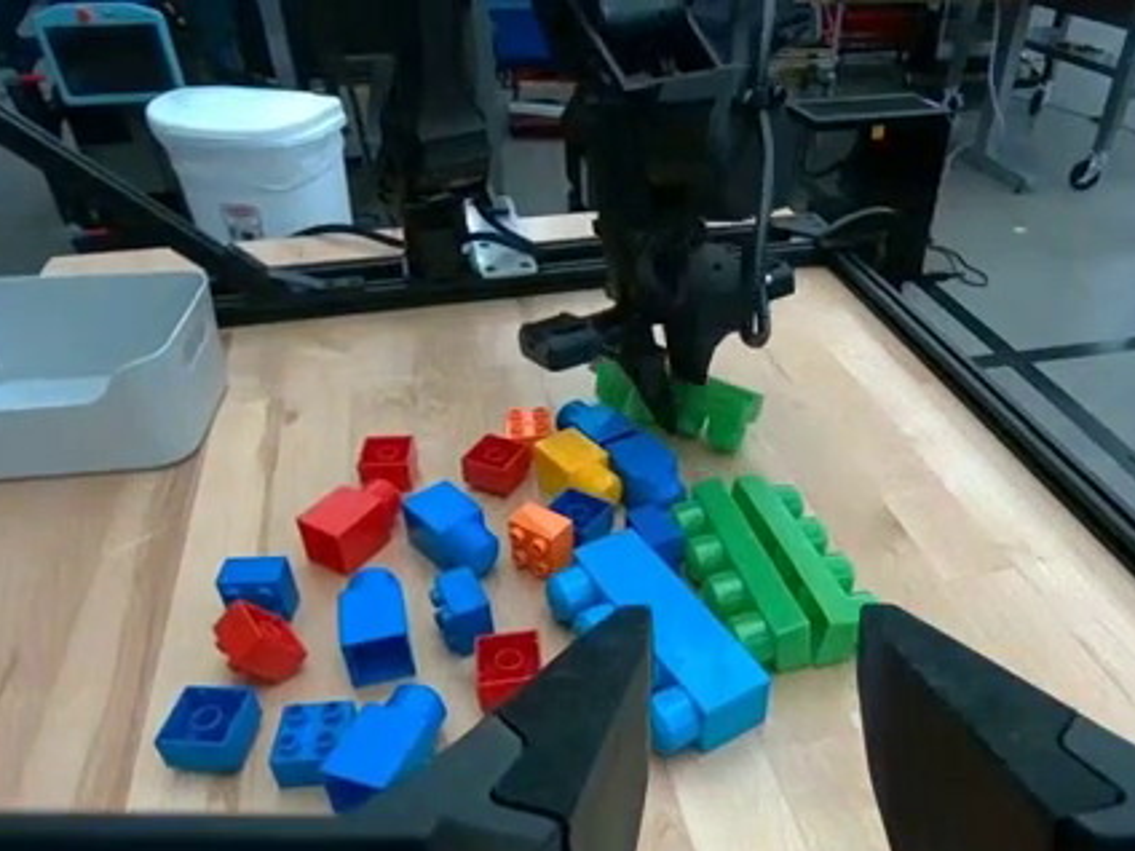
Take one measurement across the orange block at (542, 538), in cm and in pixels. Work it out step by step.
Real size ≈ 3.9 cm
Edge pixels: (542, 507), (542, 576)
Size in the image = 576 - 507 = 69 px
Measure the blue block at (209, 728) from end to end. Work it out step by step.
Real size ≈ 4.0 cm
Edge pixels: (163, 723), (256, 733)
Size in the image = √((256 - 163)² + (733 - 723)²) = 94 px
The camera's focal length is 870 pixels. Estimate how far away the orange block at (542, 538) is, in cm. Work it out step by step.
Distance from the camera = focal length · real size / size in the image = 870 · 3.9 / 69 = 49.2 cm
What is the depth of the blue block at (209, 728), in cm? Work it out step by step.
Distance from the camera = focal length · real size / size in the image = 870 · 4.0 / 94 = 37.0 cm
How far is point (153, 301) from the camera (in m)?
0.620
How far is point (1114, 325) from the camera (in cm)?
258.3
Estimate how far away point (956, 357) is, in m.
0.675
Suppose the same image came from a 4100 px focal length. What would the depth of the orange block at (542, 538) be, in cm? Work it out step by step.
Distance from the camera = focal length · real size / size in the image = 4100 · 3.9 / 69 = 231.7 cm
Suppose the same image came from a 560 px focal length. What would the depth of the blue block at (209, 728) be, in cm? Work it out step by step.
Distance from the camera = focal length · real size / size in the image = 560 · 4.0 / 94 = 23.8 cm
